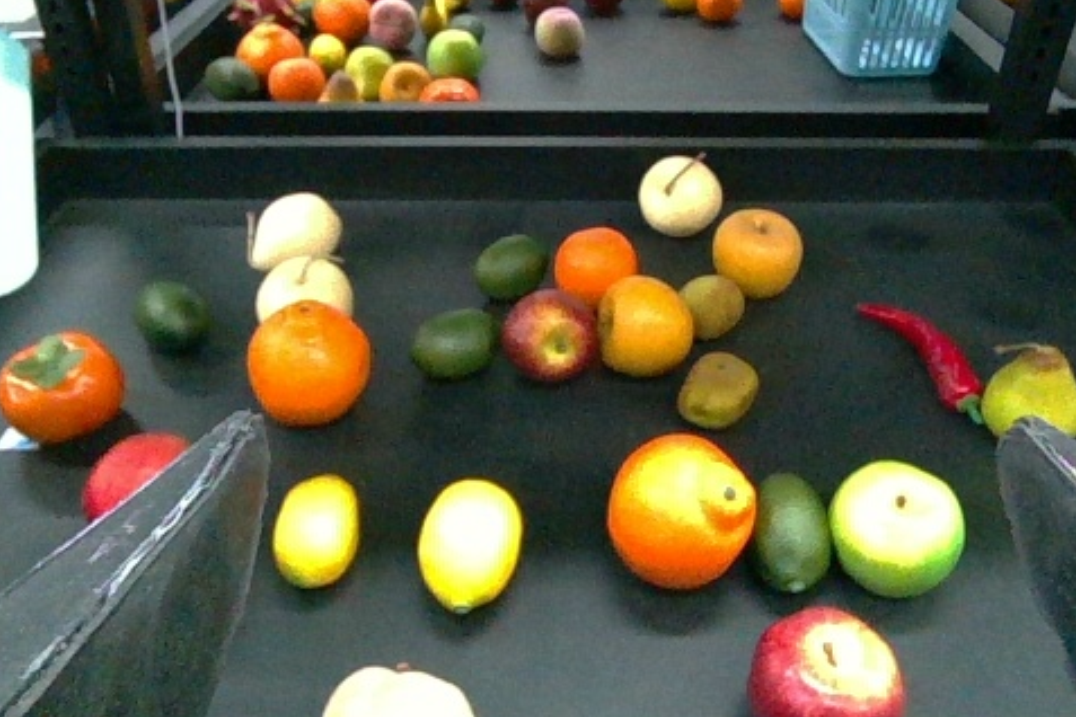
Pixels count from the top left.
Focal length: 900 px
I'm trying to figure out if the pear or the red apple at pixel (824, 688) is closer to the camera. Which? red apple
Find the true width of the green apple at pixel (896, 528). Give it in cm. 8.3
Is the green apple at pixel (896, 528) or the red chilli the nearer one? green apple
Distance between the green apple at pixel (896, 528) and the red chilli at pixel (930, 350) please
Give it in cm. 25.1
